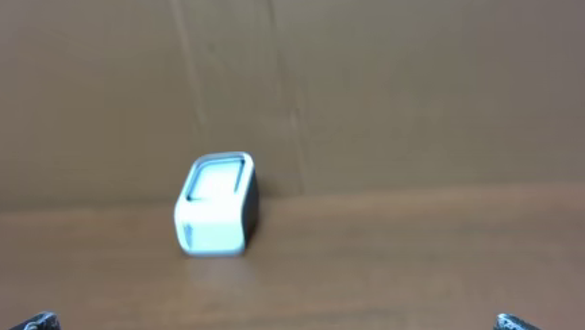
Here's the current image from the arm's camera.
What's the camera's distance to pixel (372, 302)? I need it in cm. Roughly is fine. Digits only.
42
What's the camera's distance to pixel (416, 20)? I need it in cm. Roughly is fine. Digits only.
55
What's the camera's distance to pixel (574, 276)? I need it in cm. Roughly is fine. Digits only.
41
What's the camera's distance to pixel (537, 3)? I need it in cm. Roughly is fine. Digits only.
52
What's the camera's distance to pixel (545, 20)? I need it in cm. Roughly is fine. Digits only.
52
What's the camera's distance to pixel (292, 223)? I need it in cm. Roughly is fine. Digits only.
59
what depth is pixel (420, 176) at
I need it in cm. Roughly is fine. Digits only.
63
